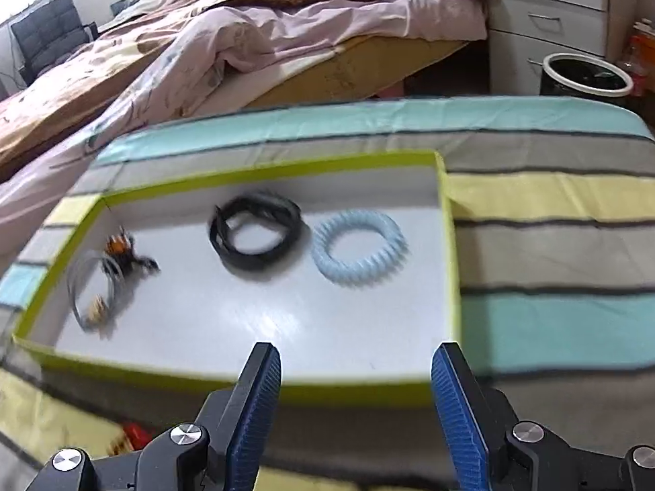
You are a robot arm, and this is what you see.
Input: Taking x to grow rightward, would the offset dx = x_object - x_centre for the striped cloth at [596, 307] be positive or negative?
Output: Positive
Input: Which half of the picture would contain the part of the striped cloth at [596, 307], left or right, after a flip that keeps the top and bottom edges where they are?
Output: Left
